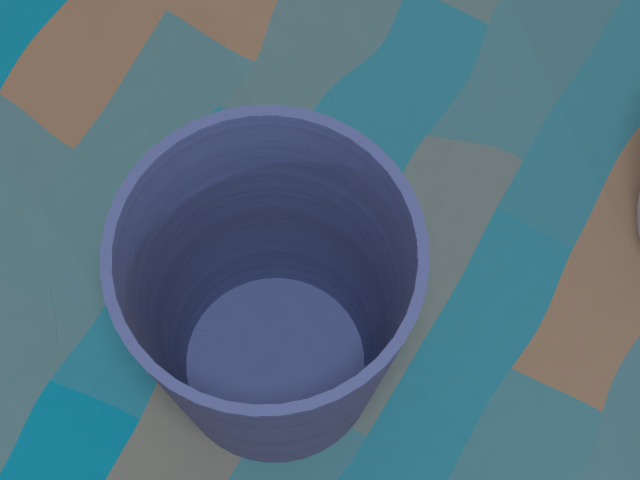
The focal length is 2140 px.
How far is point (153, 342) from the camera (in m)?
0.57
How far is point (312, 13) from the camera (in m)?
0.66
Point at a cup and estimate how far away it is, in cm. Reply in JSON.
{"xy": [266, 275], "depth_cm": 62.6}
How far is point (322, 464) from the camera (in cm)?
61.3
